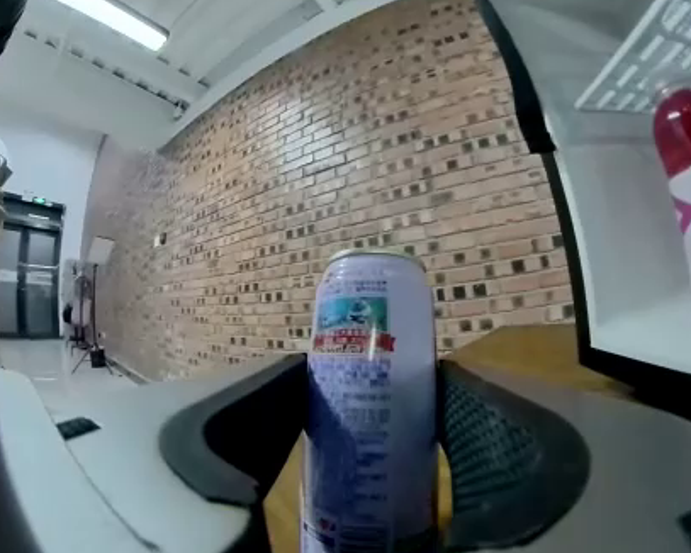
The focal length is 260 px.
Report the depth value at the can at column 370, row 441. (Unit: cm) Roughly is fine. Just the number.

8

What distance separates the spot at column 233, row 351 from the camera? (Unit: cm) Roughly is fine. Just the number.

156

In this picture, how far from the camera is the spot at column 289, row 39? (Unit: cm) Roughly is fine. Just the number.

138

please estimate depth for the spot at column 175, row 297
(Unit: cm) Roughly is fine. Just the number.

196

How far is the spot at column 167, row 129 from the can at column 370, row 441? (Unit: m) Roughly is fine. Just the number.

3.25

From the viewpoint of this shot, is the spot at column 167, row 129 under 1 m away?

no

